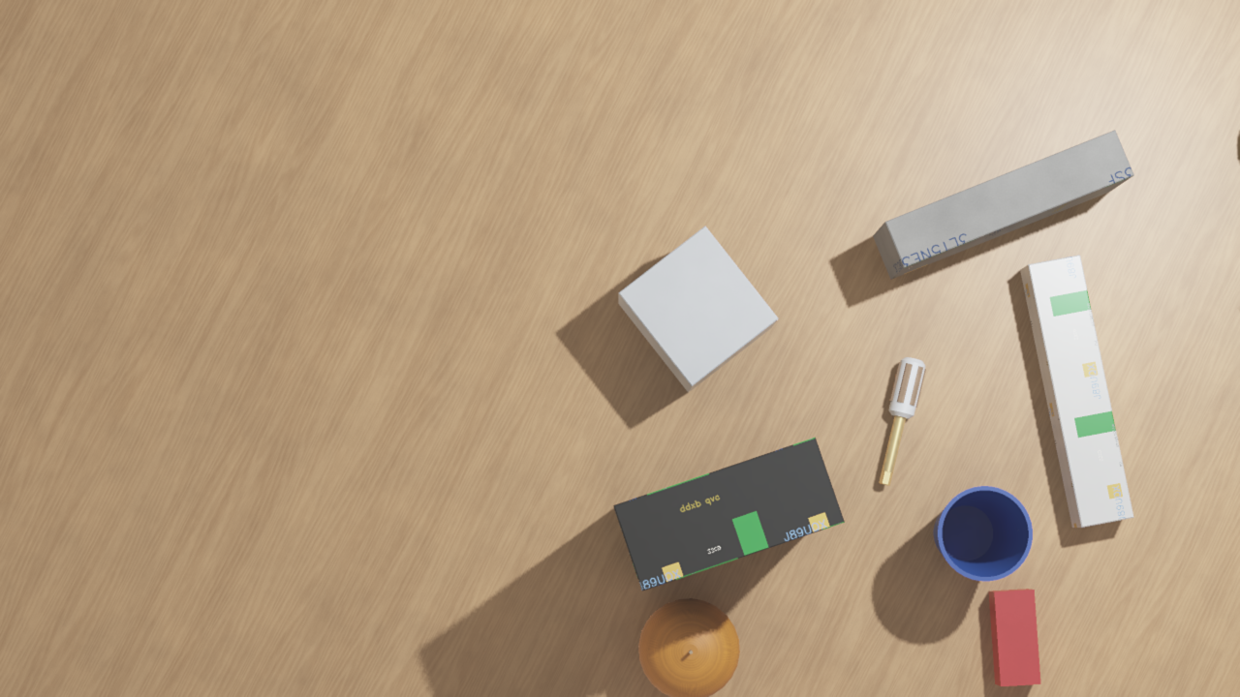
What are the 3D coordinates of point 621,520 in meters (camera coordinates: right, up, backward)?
(0.001, -0.116, -1.588)

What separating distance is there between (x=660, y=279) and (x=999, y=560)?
12.86 inches

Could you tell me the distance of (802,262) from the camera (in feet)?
5.963

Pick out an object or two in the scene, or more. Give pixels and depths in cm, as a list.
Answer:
- block (1014, 637): 176.9 cm

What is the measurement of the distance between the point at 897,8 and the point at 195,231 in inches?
22.49

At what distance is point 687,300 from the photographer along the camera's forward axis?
5.682ft

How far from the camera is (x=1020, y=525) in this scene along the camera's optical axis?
172.1cm

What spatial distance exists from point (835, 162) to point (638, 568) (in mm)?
407

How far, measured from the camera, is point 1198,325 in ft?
5.952

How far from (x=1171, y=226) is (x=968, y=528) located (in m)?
0.283

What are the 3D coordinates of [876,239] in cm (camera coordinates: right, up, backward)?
(19.7, 8.4, -180.9)

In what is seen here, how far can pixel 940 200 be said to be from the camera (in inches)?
68.30

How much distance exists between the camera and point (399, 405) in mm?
1809

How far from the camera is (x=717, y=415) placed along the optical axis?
180.8 cm

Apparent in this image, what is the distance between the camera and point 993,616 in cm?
178.2
